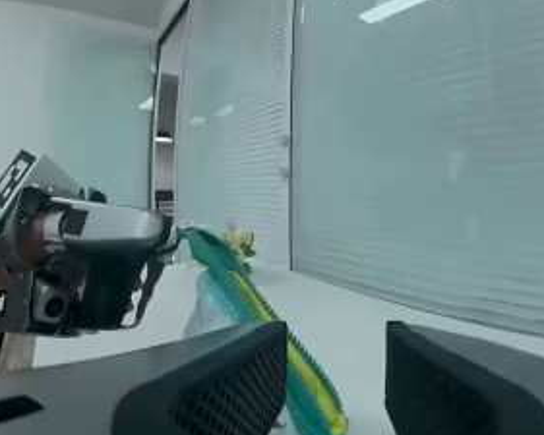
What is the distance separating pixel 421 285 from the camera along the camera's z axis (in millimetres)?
525

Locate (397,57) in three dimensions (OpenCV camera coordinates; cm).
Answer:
(25.3, -33.5, 51.2)

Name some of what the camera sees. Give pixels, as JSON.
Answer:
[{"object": "zip strip", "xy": [297, 389]}]

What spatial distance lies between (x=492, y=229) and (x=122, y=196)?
2.50 m

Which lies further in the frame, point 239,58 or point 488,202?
point 239,58

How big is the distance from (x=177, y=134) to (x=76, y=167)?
1033mm

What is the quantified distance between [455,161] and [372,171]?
190 mm

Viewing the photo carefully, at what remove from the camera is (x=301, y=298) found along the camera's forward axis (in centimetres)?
63.4

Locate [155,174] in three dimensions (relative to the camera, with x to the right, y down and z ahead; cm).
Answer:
(-98.8, -34.1, 245.5)

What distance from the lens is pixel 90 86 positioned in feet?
6.84

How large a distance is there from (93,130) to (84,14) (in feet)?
3.22

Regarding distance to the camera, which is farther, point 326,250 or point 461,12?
point 326,250

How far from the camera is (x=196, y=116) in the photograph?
1.44 m

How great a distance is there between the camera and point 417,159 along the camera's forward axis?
1.663 ft

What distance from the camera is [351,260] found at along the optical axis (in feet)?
2.20

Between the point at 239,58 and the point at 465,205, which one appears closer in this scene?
the point at 465,205

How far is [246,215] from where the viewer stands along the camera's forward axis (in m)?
1.05

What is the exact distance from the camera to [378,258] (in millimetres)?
607
